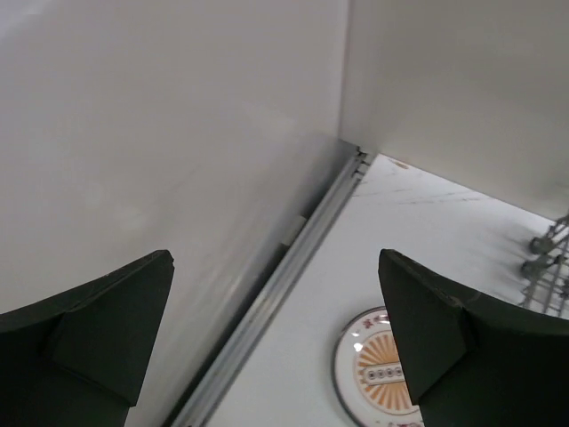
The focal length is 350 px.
Would you say the point at 407,373 or the point at 324,361 is farther from the camera? Reply in plain English.
Answer:
The point at 324,361, it's more distant.
Can the camera see the sunburst plate right now? (yes/no)
Answer:
yes
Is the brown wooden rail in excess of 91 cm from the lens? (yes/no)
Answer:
I don't see any brown wooden rail in this image.
